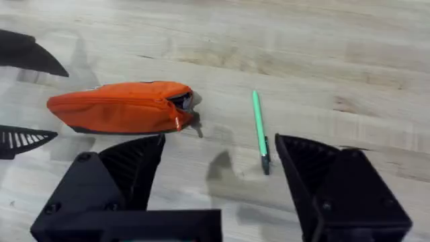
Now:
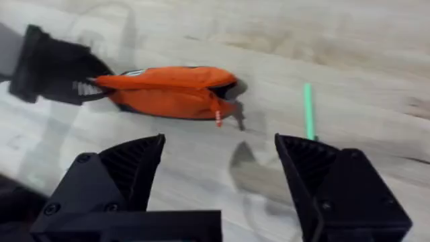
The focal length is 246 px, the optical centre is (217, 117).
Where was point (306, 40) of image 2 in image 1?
[250, 55]
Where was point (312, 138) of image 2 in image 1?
[263, 138]
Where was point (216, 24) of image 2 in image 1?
[168, 43]
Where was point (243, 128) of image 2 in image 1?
[201, 136]
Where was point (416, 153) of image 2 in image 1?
[347, 142]
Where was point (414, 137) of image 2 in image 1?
[343, 129]
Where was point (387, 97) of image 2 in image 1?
[319, 97]
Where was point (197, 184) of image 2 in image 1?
[160, 195]
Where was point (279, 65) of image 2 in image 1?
[228, 77]
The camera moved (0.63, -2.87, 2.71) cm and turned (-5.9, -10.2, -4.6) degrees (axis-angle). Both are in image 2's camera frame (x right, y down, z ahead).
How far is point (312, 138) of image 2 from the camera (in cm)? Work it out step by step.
In image 1: (263, 138)
Lens distortion: small
Corrected for the turn = (263, 138) rotated by (5.9, 10.2, 4.6) degrees = (309, 119)
Shift in y = 119 − 138 = -19 px
Pixels from centre = 119 − 117 = 2 px
Depth = (focal length × move down − pixels from centre × move ahead) / shift = (246 × (-2.87) − 2 × 2.71) / (-19) = (-706.02 − 5.42) / (-19) = -711.44 / (-19) = 37.4 cm
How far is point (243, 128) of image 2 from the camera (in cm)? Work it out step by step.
In image 1: (201, 136)
Lens distortion: small
Corrected for the turn = (201, 136) rotated by (5.9, 10.2, 4.6) degrees = (244, 111)
Shift in y = 111 − 128 = -17 px
Pixels from centre = 111 − 117 = -6 px
Depth = (focal length × move down − pixels from centre × move ahead) / shift = (246 × (-2.87) − (-6) × 2.71) / (-17) = (-706.02 − (-16.26)) / (-17) = -689.76 / (-17) = 40.6 cm
